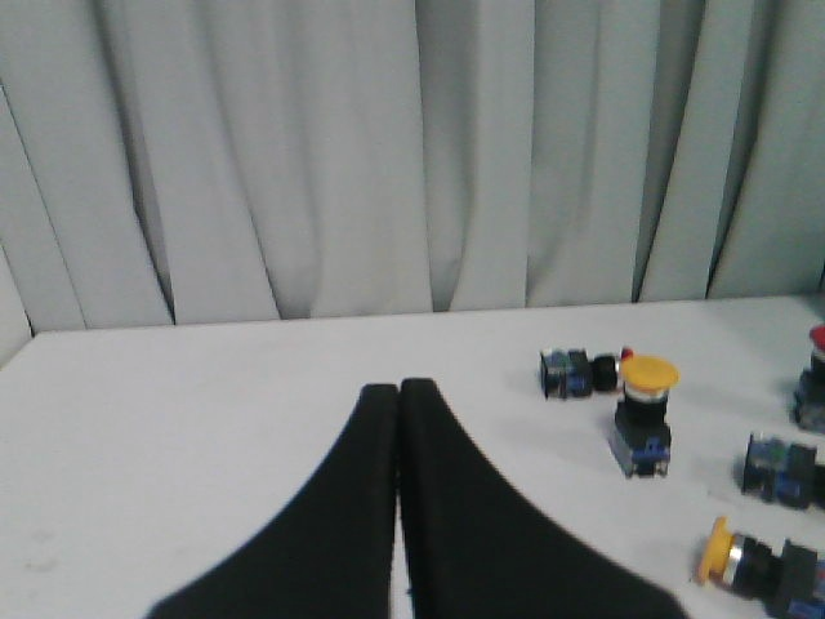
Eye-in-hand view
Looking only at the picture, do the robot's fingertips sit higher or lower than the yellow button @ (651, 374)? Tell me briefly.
The robot's fingertips are lower in the picture.

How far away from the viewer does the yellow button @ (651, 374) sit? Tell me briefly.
About 41.0 cm from the camera.

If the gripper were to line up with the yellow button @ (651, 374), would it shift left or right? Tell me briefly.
Going by the photo, right.

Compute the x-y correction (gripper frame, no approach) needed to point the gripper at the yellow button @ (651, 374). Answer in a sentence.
Move the gripper 15.7 cm to the right and 12.7 cm down.

